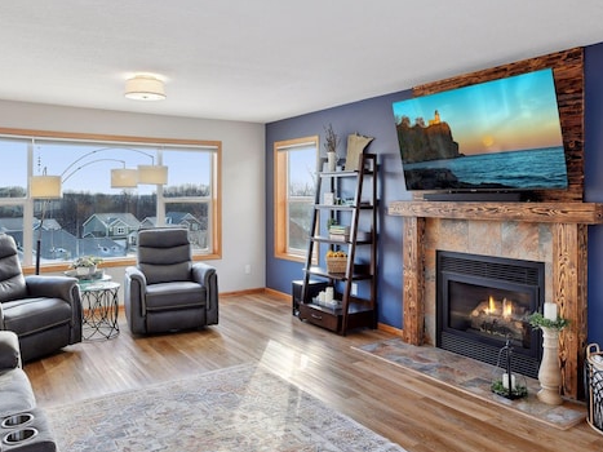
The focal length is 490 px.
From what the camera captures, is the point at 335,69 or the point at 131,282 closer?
the point at 335,69

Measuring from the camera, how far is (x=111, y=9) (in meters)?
2.59

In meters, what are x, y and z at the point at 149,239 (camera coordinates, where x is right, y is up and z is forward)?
(-1.65, -0.14, 5.19)

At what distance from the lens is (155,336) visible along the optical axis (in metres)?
4.72

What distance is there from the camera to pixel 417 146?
4.31 meters

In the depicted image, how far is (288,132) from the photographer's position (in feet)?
20.7

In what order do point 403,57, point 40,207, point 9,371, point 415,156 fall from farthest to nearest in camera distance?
1. point 40,207
2. point 415,156
3. point 403,57
4. point 9,371

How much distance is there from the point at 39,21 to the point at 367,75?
2.51 metres

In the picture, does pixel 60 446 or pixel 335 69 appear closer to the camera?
pixel 60 446

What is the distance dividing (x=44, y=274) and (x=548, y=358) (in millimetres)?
4893

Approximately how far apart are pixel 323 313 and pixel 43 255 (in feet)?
10.5

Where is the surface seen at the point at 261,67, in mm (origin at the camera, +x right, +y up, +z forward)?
(-321, 1260, 3826)

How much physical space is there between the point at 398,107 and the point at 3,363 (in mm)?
3501

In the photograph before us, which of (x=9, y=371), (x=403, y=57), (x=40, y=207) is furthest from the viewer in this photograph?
(x=40, y=207)

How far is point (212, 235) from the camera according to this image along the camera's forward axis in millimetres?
6519

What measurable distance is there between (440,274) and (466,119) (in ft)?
4.72

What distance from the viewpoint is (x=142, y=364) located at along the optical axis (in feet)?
12.9

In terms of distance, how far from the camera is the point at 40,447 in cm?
167

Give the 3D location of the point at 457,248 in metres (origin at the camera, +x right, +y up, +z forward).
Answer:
(1.36, -0.19, 4.34)

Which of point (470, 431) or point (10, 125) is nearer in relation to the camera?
point (470, 431)

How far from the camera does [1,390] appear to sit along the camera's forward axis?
7.37 feet

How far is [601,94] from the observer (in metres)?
3.31

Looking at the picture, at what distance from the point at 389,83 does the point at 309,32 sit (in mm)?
1600
